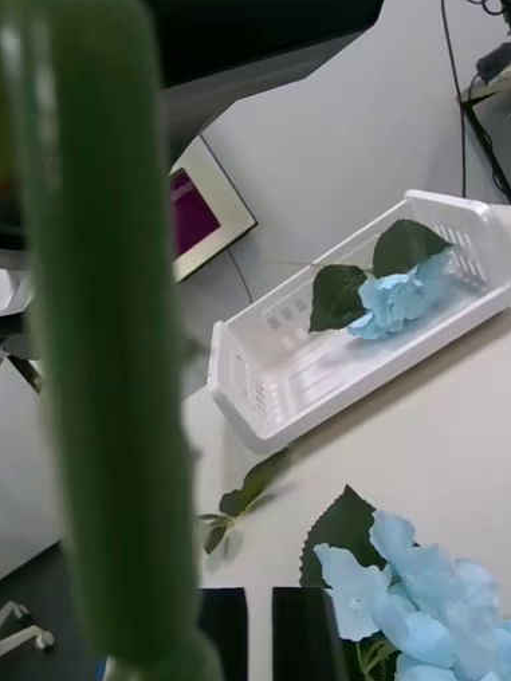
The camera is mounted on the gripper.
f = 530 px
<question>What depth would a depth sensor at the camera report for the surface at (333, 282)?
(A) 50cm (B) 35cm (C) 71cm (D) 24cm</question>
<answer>C</answer>
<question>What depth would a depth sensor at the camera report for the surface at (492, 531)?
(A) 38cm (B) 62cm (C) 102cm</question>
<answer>A</answer>
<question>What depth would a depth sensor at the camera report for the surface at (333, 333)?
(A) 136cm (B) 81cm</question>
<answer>B</answer>
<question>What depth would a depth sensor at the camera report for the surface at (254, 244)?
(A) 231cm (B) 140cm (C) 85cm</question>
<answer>A</answer>
